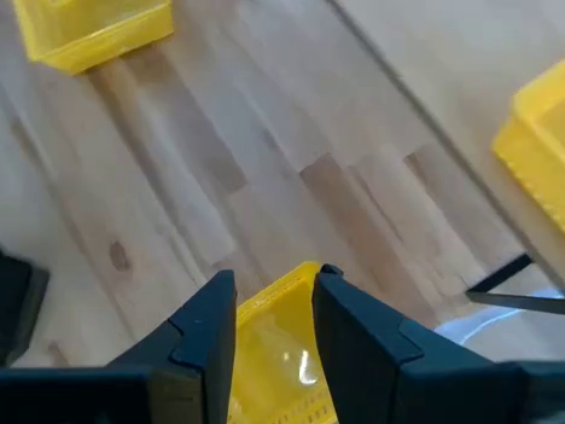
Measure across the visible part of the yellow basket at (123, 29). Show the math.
Real size ≈ 13.8 cm
Opposite edges: (23, 36), (163, 36)
Apparent size = 163 - 23 = 140 px
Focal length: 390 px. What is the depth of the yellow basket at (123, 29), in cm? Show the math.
Depth = focal length · real size / apparent size = 390 · 13.8 / 140 = 38.4 cm
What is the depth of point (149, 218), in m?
0.402
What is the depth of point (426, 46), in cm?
24.1
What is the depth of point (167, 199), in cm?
40.2
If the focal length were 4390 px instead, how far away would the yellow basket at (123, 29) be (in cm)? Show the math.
Depth = focal length · real size / apparent size = 4390 · 13.8 / 140 = 432.7 cm
